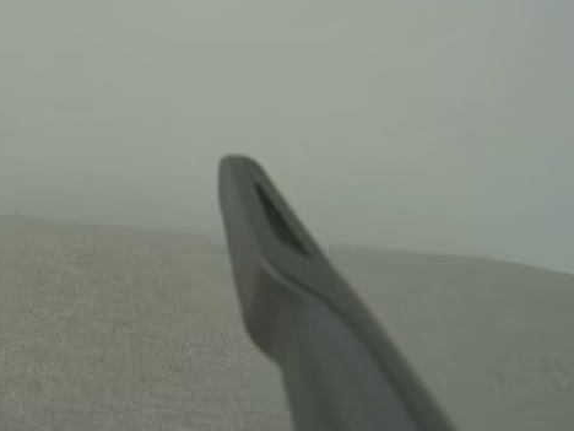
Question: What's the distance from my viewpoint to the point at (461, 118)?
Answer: Approximately 0.639 m.

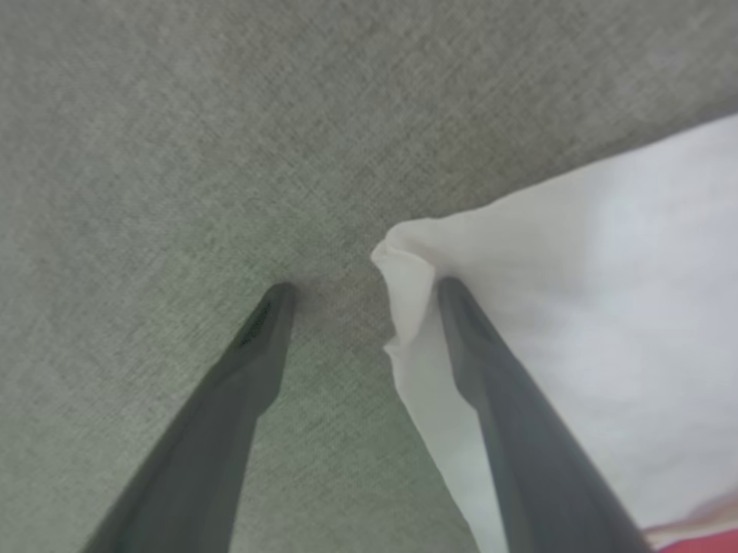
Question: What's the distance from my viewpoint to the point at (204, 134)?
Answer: Approximately 0.082 m.

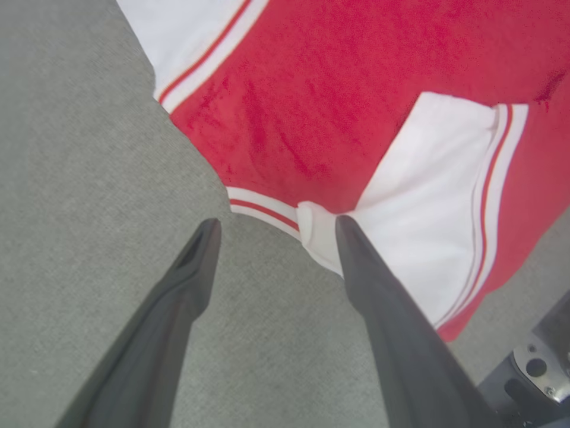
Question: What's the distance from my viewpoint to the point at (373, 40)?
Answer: Approximately 0.179 m.

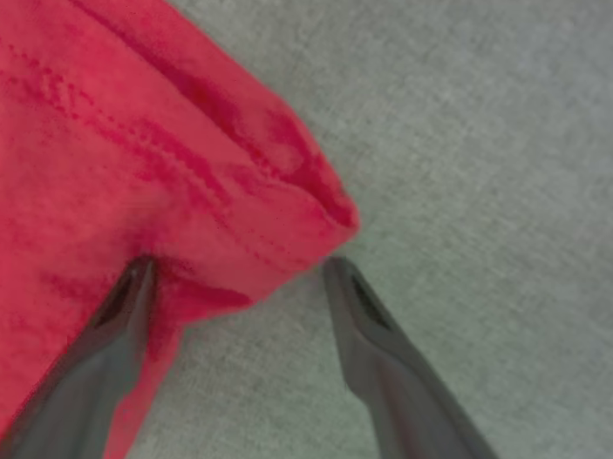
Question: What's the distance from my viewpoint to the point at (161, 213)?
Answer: Approximately 0.096 m.

